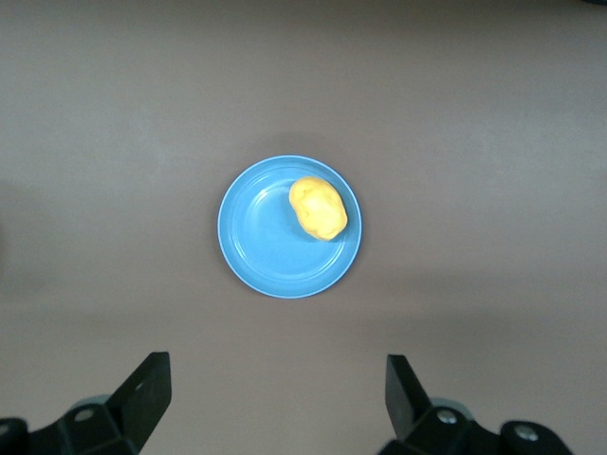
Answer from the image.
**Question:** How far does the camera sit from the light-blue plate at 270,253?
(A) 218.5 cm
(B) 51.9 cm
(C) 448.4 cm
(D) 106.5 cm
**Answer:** B

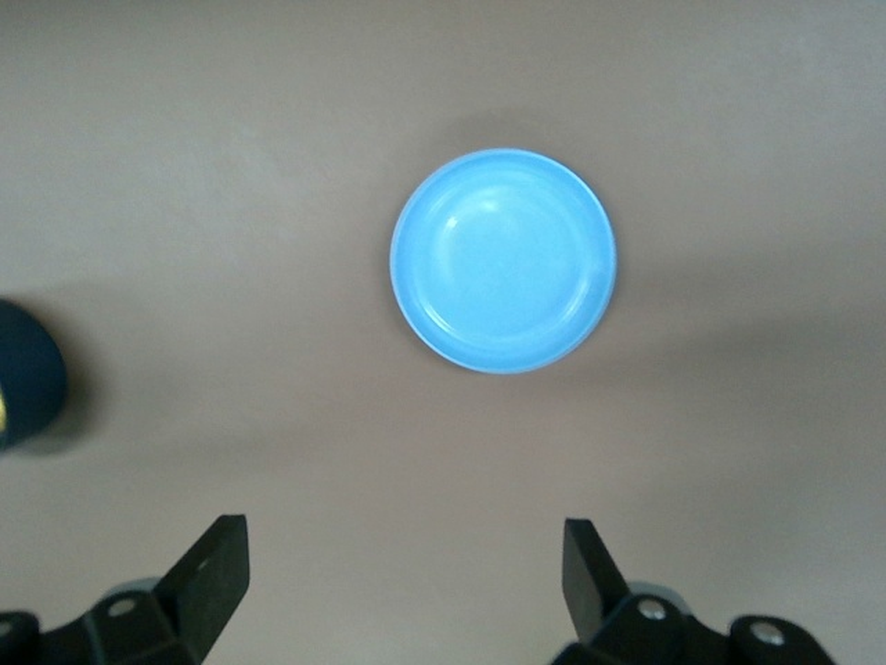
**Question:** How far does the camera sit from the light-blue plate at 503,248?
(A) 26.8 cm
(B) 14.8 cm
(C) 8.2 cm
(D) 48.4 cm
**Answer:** D

